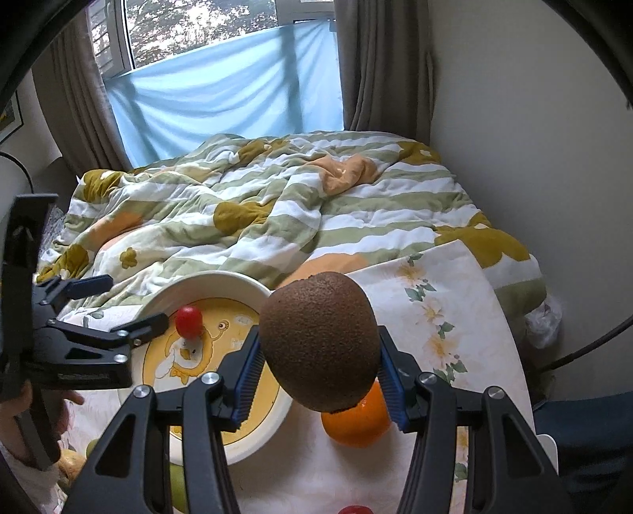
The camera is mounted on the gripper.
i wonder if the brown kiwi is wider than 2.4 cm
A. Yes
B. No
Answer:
A. Yes
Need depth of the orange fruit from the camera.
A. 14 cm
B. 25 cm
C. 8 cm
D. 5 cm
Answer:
A. 14 cm
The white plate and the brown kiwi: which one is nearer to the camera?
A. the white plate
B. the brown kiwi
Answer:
B. the brown kiwi
